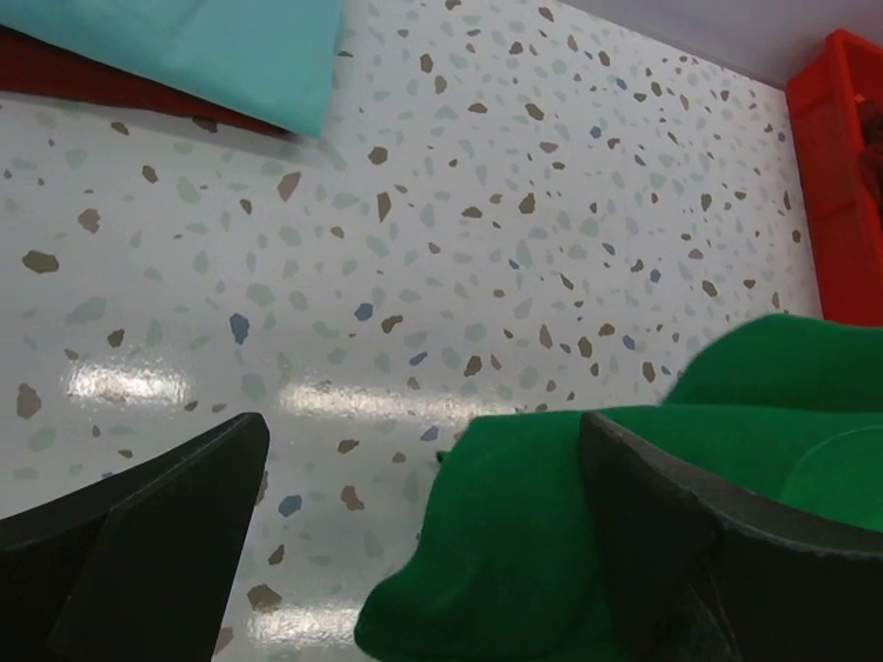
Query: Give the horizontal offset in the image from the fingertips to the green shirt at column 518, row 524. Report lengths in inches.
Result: right: 1.0
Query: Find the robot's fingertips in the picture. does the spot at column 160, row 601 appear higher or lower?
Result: lower
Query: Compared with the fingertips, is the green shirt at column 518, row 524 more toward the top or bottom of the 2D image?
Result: bottom
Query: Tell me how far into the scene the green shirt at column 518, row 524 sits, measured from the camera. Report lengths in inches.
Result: 5.4
